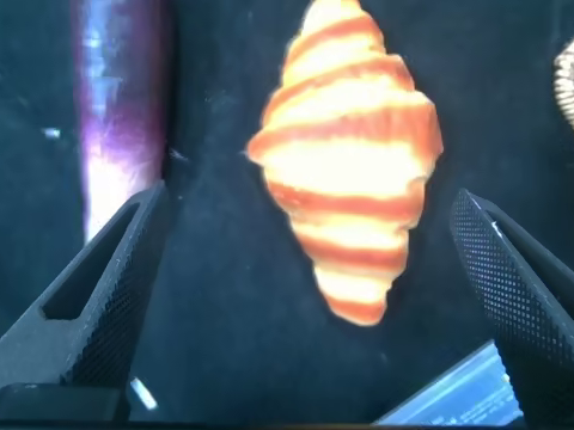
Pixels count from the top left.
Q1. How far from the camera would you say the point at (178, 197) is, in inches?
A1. 8.0 in from the camera.

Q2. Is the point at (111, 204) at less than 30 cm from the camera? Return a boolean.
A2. true

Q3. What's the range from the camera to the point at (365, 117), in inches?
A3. It's roughly 6.0 in from the lens.

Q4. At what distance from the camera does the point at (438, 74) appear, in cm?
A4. The point at (438, 74) sits about 19.2 cm away.

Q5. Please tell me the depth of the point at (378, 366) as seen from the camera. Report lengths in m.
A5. I'd estimate 0.210 m.

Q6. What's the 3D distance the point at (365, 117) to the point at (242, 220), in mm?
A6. About 84 mm.

